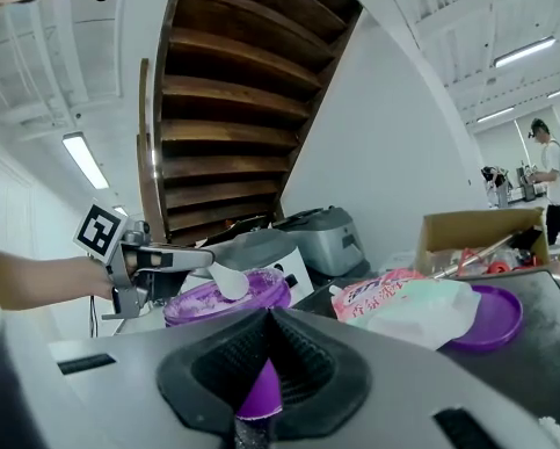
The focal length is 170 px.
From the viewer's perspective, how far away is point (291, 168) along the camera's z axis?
171.3 centimetres

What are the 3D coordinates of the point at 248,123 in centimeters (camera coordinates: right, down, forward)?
(-24.4, -79.8, 125.3)

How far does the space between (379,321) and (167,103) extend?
1.27 meters

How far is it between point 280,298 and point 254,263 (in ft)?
1.32

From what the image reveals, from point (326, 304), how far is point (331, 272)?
0.65 meters

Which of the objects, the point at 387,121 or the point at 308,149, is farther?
the point at 308,149

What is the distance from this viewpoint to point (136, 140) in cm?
137.2

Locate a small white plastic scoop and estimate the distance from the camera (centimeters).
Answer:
(225, 281), 26.1 centimeters

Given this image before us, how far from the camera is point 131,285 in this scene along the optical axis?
0.18 m

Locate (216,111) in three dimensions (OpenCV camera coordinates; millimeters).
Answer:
(-425, -756, 1010)

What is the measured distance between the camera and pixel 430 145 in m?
0.84

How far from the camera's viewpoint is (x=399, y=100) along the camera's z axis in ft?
2.89

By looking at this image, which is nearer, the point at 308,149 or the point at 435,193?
the point at 435,193

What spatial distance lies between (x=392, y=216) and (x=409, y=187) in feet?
0.76

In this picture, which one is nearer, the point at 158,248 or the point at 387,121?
the point at 158,248

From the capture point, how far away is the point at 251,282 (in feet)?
0.97

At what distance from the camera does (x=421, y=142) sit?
870mm

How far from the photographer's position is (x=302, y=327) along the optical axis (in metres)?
0.08
